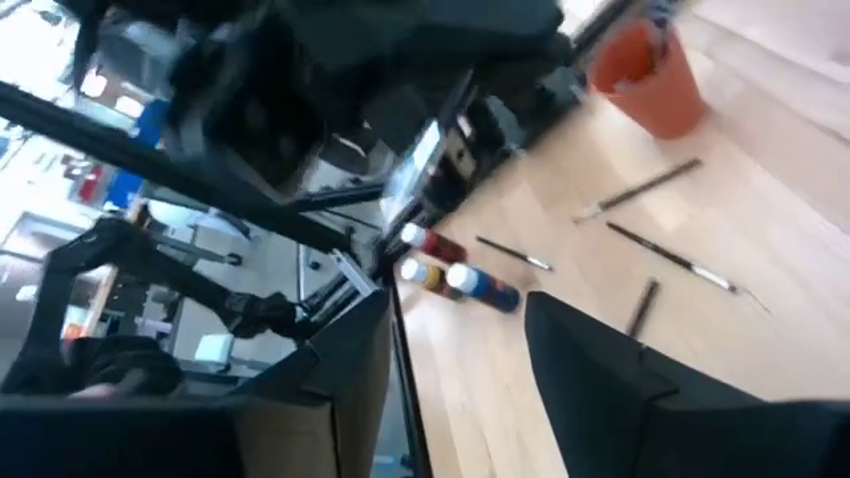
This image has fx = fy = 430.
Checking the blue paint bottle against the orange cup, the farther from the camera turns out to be the blue paint bottle.
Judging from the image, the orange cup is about 12 cm long.
